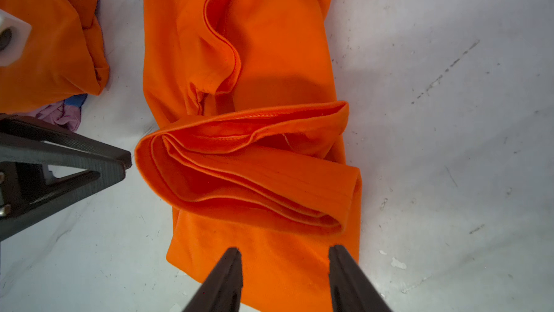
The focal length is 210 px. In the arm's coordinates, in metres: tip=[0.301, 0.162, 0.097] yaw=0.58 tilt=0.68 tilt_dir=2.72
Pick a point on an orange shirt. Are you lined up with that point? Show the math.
Orange shirt: at (242, 161)
Going straight down, the gripper lands at: (324, 214)
Error right in the image ≈ -0.037 m
Error up in the image ≈ 0.041 m
Image right, in the arm's axes = (cos(yaw), sin(yaw)) = (cos(0.58), sin(0.58)) = (0.836, 0.548)
Image up, in the arm's axes = (-sin(yaw), cos(yaw)) = (-0.548, 0.836)
Move = error right × image right + error up × image up = -0.037 × (0.836, 0.548) + 0.041 × (-0.548, 0.836) = (-0.053, 0.014) m
New position = tip + move = (0.301, 0.162) + (-0.053, 0.014) = (0.248, 0.176) m
Distance to move = √((-0.053)² + 0.014²) = 0.055 m
Lined up (within 0.02 m)? 0.055 ≥ 0.02, so no
